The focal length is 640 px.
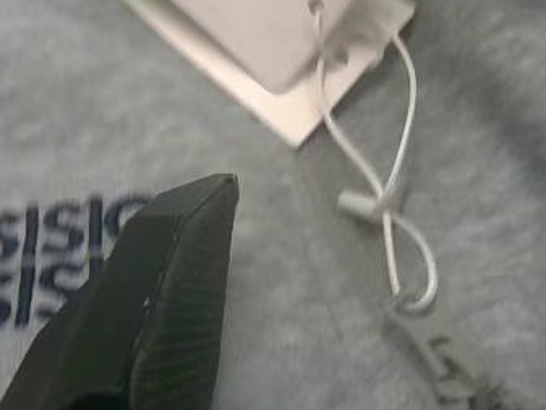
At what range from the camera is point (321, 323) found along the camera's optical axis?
11.4 cm

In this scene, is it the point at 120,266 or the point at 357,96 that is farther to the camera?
the point at 357,96

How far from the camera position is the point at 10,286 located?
11.4 cm

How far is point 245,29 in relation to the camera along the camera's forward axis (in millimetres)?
138

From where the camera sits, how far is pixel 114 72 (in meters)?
0.13

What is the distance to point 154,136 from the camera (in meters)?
0.13

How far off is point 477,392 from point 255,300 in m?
0.04

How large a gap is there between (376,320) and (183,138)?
0.05m

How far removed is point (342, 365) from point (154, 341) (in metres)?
0.05

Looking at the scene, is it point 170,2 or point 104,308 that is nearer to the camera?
point 104,308

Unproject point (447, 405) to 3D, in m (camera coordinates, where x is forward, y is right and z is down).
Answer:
(0.107, 0.029, 0.033)

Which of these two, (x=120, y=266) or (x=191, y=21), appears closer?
(x=120, y=266)

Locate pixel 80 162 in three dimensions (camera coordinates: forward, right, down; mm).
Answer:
(123, -36, -8)

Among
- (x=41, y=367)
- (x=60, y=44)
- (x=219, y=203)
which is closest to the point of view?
(x=41, y=367)

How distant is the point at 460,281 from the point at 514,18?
0.07m

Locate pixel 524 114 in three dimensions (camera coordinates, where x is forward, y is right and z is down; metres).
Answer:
(0.141, 0.058, -0.021)

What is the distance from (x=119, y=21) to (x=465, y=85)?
81mm

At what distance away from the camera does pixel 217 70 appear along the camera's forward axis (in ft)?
0.46

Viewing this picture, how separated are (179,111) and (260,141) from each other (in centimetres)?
1.8

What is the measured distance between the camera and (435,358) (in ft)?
0.37

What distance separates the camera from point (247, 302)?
11.1 cm

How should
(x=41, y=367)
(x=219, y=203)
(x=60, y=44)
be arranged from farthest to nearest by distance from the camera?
(x=60, y=44)
(x=219, y=203)
(x=41, y=367)

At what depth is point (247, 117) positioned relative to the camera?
0.14m
